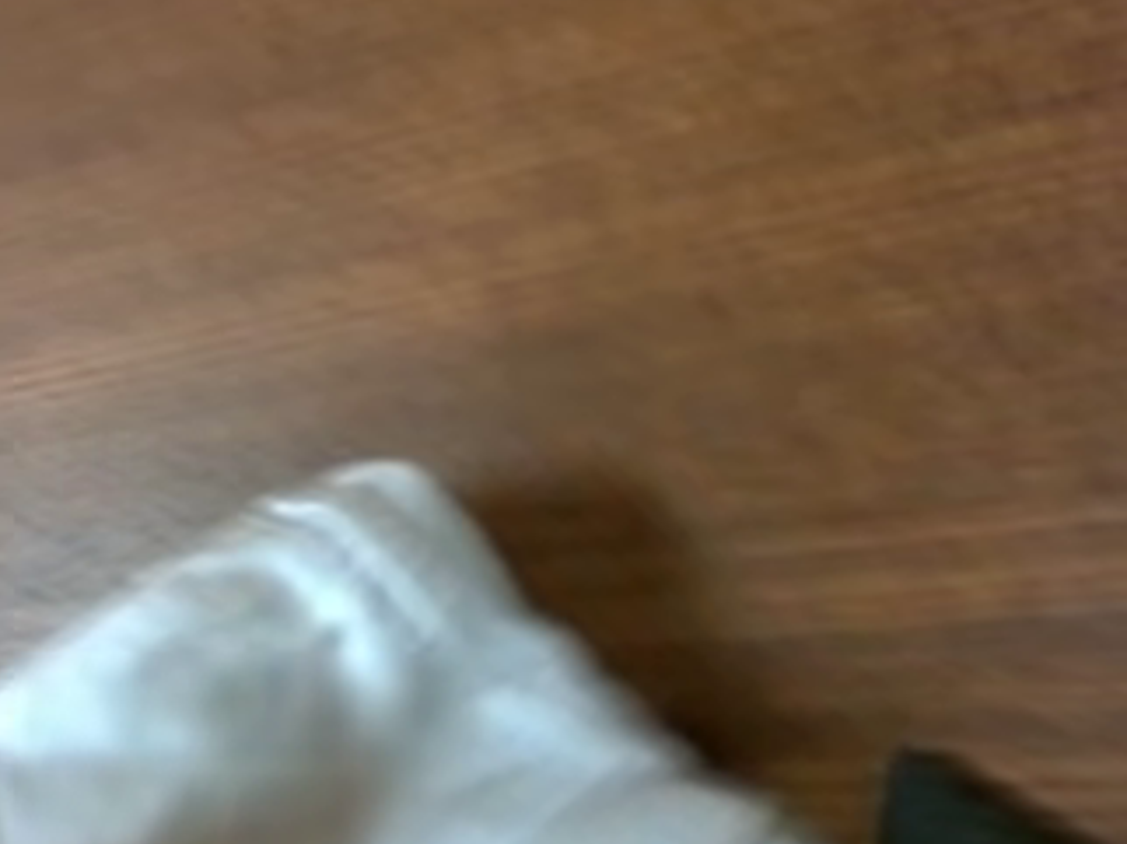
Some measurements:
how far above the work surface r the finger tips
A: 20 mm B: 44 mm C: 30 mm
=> B: 44 mm
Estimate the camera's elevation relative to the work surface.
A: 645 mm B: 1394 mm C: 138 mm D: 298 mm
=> C: 138 mm
